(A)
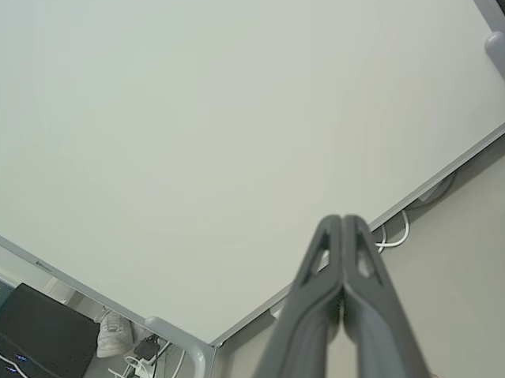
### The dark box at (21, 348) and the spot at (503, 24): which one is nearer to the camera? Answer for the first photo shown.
The spot at (503, 24)

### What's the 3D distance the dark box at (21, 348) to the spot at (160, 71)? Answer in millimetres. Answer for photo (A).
1763 millimetres

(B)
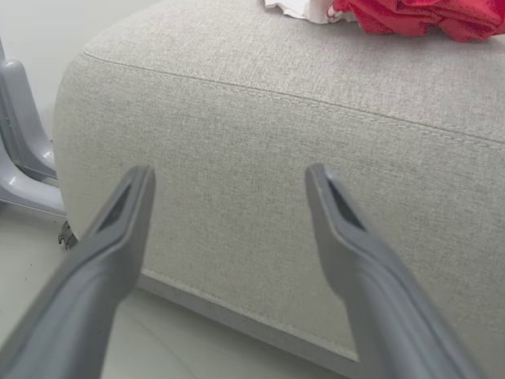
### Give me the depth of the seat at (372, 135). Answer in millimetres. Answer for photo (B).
270 millimetres

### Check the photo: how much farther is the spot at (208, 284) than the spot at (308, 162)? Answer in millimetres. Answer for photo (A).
182 millimetres

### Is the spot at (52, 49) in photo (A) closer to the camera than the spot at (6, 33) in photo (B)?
No

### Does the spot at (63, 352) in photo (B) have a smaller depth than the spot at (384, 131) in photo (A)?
Yes

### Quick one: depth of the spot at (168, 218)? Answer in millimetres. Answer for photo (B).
366 millimetres

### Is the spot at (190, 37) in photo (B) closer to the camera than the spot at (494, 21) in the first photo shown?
Yes

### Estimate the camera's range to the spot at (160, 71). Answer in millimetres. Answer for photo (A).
697 millimetres

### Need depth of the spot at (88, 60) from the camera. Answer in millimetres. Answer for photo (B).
360 millimetres

